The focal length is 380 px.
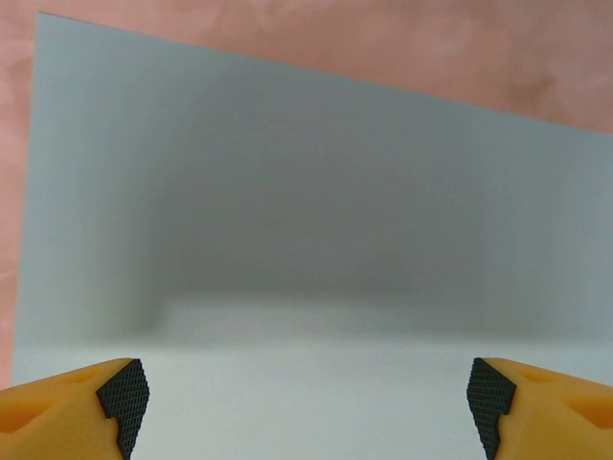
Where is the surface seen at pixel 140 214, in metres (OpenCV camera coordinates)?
(-0.046, -0.006, 0.105)

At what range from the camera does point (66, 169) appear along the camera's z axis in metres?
0.102

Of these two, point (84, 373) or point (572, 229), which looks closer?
point (84, 373)

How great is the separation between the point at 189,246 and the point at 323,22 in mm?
70

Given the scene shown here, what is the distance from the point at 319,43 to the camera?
0.322 feet

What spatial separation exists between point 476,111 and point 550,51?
24mm

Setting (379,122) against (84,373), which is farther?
(379,122)

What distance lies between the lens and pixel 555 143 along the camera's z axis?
10.3cm

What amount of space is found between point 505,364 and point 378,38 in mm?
85

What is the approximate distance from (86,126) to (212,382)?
81mm

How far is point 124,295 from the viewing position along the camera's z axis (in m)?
0.109

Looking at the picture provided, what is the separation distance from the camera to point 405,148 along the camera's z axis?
103 millimetres

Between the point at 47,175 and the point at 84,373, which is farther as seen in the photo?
the point at 47,175

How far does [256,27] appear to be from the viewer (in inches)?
3.83

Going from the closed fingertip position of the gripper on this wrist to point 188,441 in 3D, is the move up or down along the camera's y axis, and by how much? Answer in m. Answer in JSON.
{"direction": "down", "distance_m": 0.030}

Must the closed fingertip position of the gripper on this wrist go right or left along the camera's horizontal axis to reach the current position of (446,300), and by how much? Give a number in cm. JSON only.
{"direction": "right", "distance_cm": 4.0}

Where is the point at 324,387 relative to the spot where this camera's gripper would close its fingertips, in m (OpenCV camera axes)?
(0.005, 0.011, 0.021)

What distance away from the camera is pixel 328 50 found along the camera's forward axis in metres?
0.098

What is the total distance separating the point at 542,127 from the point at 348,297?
7.1cm

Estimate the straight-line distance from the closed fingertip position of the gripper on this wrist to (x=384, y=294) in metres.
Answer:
0.033

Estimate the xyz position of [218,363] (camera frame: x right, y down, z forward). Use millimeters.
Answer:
(-26, 39, 113)

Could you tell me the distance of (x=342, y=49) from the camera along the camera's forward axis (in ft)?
0.323

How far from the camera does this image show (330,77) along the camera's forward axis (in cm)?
9.9

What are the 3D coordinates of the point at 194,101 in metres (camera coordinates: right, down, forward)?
(-0.030, -0.035, 0.100)

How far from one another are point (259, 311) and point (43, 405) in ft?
0.179
